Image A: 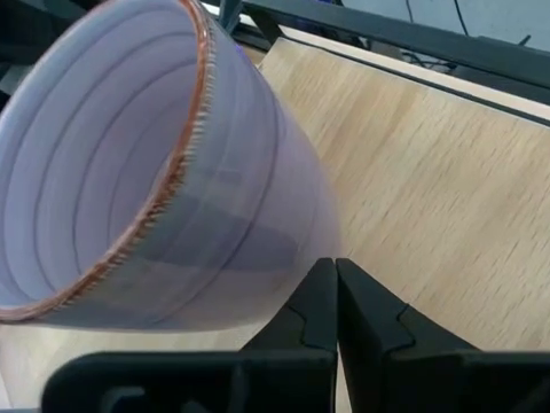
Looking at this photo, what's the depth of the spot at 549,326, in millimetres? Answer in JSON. {"estimate_mm": 113}
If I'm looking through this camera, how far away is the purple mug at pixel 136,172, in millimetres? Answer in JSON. {"estimate_mm": 144}
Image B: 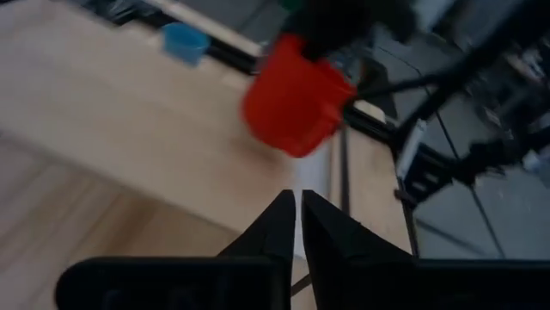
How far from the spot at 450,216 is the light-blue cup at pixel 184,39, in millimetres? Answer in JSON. {"estimate_mm": 2791}
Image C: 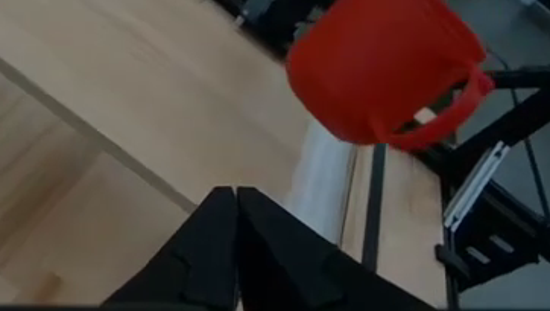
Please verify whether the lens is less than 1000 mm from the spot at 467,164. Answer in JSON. {"estimate": true}
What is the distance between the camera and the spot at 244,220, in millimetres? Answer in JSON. {"estimate_mm": 89}
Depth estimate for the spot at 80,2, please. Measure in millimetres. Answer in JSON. {"estimate_mm": 334}
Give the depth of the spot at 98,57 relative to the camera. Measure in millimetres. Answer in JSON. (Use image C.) {"estimate_mm": 315}
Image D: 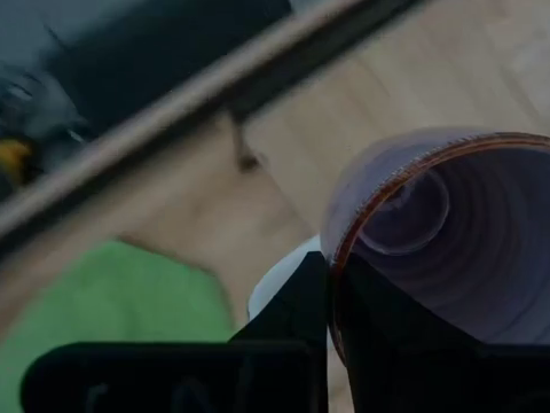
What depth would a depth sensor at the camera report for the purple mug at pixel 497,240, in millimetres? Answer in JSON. {"estimate_mm": 137}
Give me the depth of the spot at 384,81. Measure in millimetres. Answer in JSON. {"estimate_mm": 251}
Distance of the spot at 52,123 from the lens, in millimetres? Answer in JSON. {"estimate_mm": 373}
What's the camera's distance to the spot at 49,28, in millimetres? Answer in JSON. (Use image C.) {"estimate_mm": 301}
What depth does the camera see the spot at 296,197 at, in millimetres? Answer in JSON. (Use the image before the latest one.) {"estimate_mm": 363}
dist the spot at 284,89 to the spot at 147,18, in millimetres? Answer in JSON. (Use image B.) {"estimate_mm": 570}
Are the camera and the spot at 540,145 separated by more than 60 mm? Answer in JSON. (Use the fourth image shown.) {"estimate": true}
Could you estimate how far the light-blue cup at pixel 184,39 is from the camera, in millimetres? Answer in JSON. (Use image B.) {"estimate_mm": 517}
